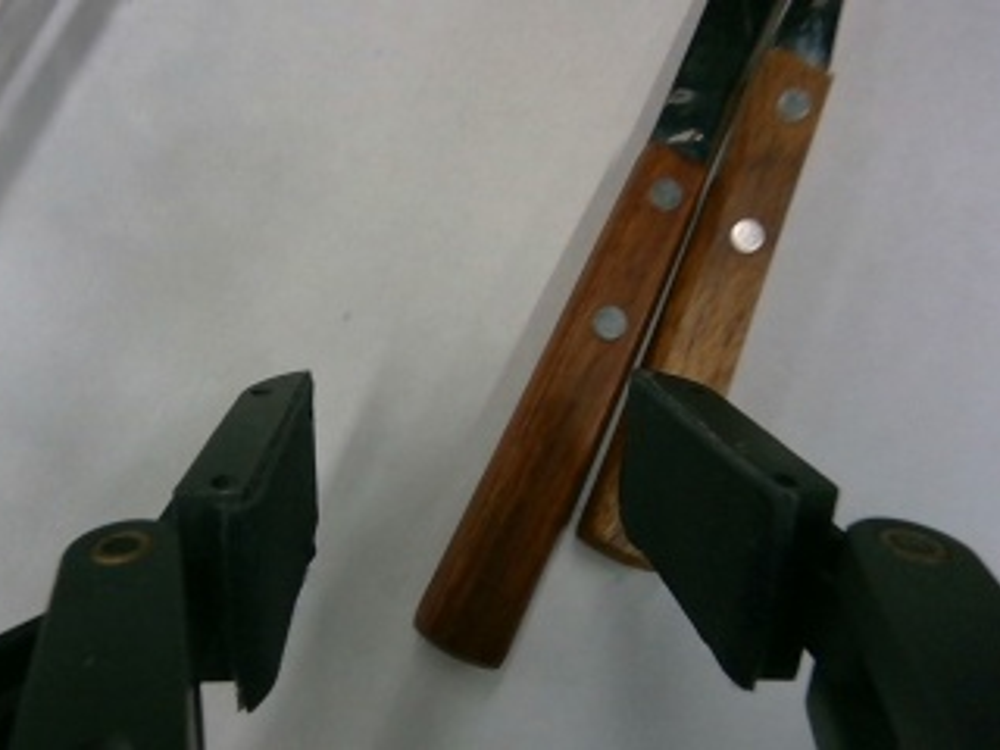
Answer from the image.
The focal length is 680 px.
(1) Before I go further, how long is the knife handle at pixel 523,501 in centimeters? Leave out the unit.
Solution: 9.8
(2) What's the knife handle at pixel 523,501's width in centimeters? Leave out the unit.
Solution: 1.4
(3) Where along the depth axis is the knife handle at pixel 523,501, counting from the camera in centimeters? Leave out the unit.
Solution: 11.5
